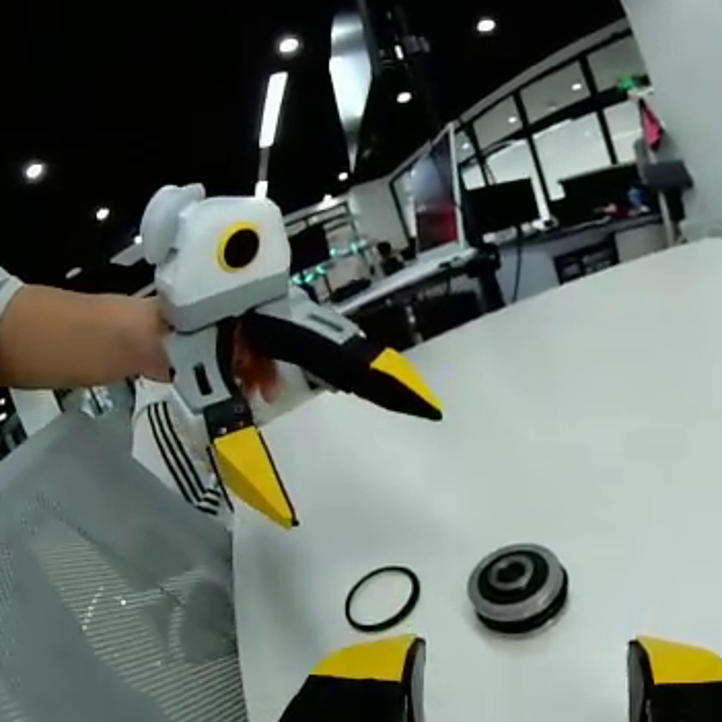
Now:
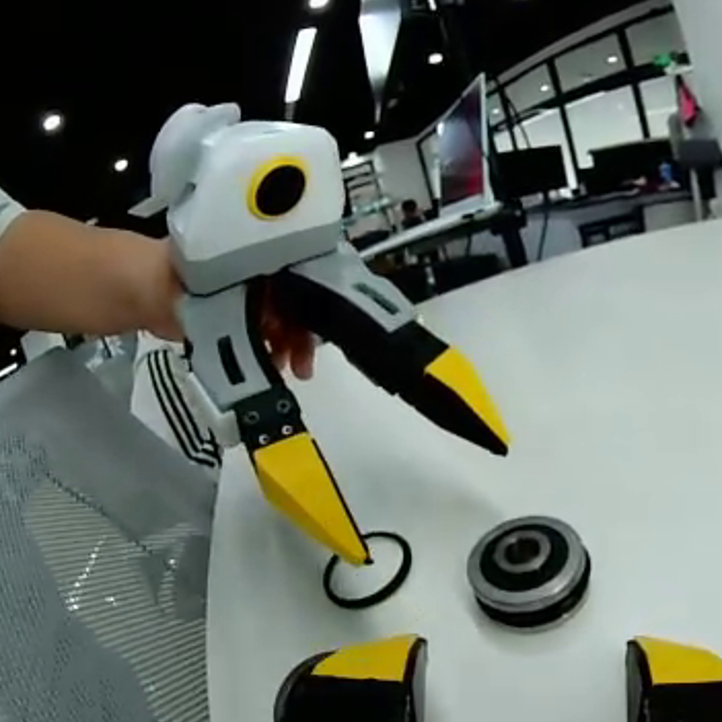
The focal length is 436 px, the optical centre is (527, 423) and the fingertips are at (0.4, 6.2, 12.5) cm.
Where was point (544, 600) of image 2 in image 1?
[531, 609]
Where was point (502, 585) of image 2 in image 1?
[496, 600]
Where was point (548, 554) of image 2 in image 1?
[531, 573]
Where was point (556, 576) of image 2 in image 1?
[539, 590]
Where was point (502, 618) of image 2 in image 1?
[497, 626]
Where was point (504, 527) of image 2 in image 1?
[497, 554]
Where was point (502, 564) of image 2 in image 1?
[496, 584]
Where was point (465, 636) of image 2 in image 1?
[467, 645]
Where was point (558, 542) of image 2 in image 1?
[539, 563]
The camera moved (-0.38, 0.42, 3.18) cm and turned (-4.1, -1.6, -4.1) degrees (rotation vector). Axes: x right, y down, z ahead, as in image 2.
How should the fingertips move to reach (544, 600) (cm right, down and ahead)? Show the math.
Match in image 1: (531, 609)
Lens distortion: too large to triangulate
Estimated depth ~ 12.9 cm
Right of the camera ~ 0.6 cm
Down from the camera ~ 5.5 cm
From the fingertips = (right, down, depth) - fingertips = (0.6, 5.5, 12.9) - (0.4, 6.2, 12.5) = (0.2, -0.7, 0.4) cm
Between the fingers? yes
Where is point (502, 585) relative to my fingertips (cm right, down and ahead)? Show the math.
Match in image 1: (496, 600)
Lens distortion: too large to triangulate
Estimated depth ~ 13.6 cm
Right of the camera ~ -0.8 cm
Down from the camera ~ 5.3 cm
From the fingertips = (right, down, depth) - fingertips = (-0.8, 5.3, 13.6) - (0.4, 6.2, 12.5) = (-1.2, -0.9, 1.1) cm
Between the fingers? maybe
